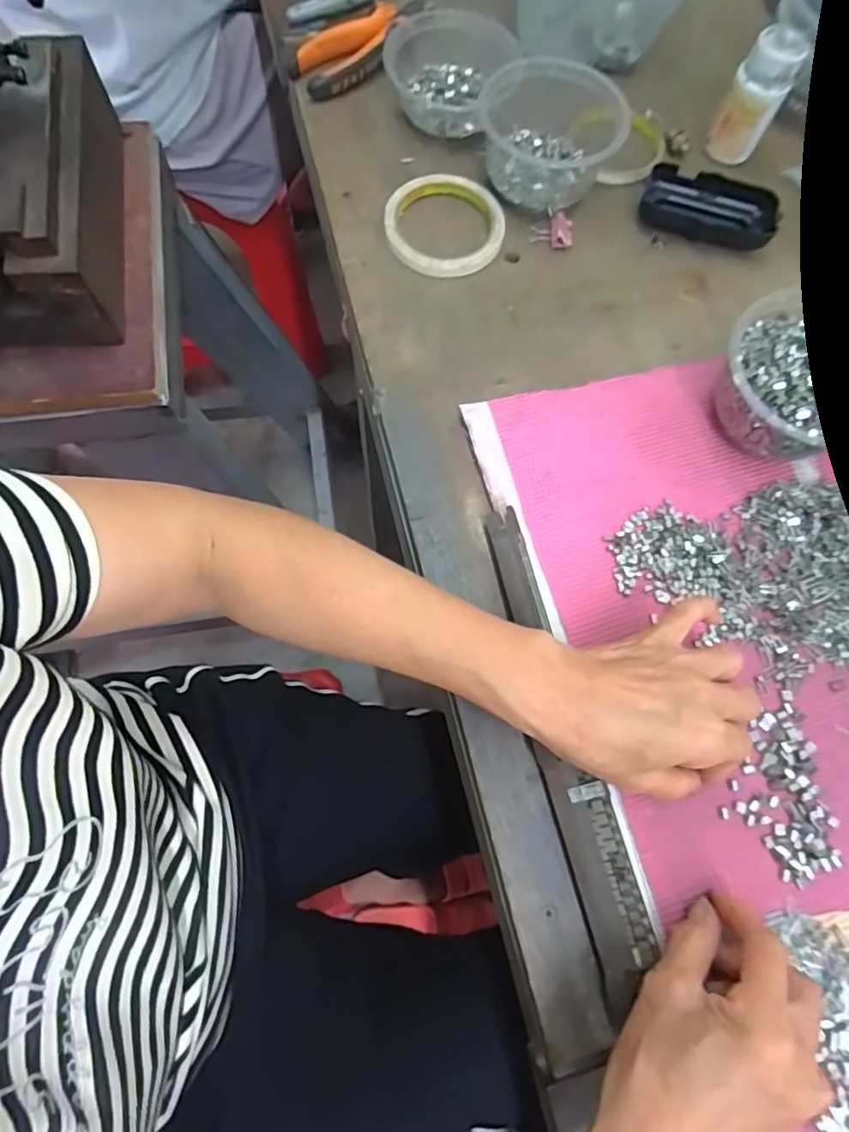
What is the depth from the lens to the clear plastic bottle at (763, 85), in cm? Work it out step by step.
Edges: (790, 27), (720, 164)
Physical size parallel to the image plane: about 12.8 cm
Apparent size = sqrt((790 - 720)^2 + (164 - 27)^2) = 154 px
Focal length: about 580 px
Depth = focal length * physical size / apparent size = 580 * 12.8 / 154 = 48.2 cm
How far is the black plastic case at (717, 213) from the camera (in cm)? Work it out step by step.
Edges: (641, 196), (777, 226)
Physical size parallel to the image plane: about 11.8 cm
Apparent size = sqrt((777 - 641)^2 + (226 - 196)^2) = 139 px
Depth = focal length * physical size / apparent size = 580 * 11.8 / 139 = 49.2 cm
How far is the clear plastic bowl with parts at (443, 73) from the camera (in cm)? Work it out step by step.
Edges: (382, 54), (520, 54)
Physical size parallel to the image plane: about 12.0 cm
Apparent size = 520 - 382 = 138 px
Depth = focal length * physical size / apparent size = 580 * 12.0 / 138 = 50.4 cm
